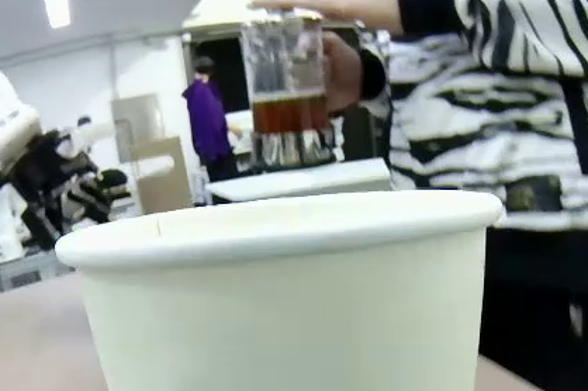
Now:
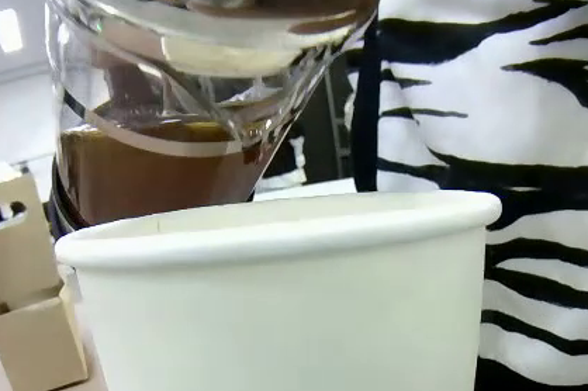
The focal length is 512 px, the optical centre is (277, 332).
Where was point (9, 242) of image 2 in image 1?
[160, 186]
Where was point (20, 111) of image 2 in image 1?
[65, 85]
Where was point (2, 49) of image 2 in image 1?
[50, 25]
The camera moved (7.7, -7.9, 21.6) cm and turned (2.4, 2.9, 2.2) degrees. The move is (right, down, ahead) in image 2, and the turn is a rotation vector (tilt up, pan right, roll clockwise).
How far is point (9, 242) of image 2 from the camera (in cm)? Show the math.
Same point in image 1: (160, 186)
Lens distortion: too large to triangulate
Depth: about 50.3 cm
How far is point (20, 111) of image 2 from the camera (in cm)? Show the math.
Same point in image 1: (65, 85)
Lens distortion: too large to triangulate
Depth: about 527.1 cm
